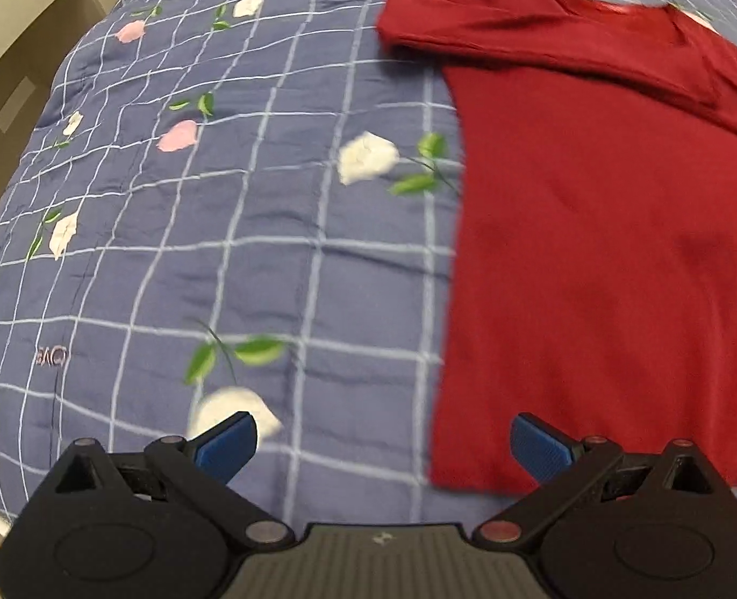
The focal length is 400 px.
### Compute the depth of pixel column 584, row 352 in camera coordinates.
About 19.5cm.

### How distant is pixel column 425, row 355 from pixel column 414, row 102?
It's about 20.5cm.

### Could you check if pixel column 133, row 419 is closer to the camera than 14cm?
No.

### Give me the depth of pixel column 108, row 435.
Pixel column 108, row 435 sits about 22.8cm away.

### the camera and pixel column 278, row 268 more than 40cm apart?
No.

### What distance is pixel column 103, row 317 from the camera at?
The depth is 26.7cm.

